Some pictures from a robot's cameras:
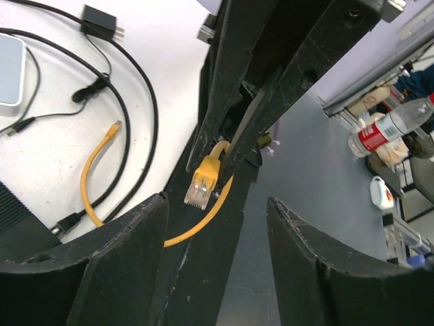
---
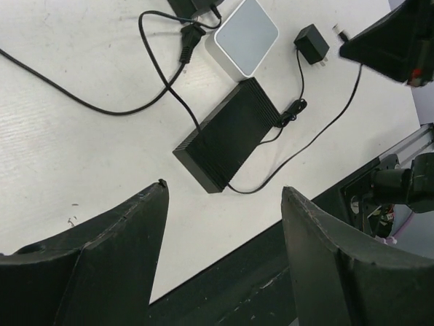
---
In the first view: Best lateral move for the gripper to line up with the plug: left.
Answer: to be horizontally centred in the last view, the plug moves left.
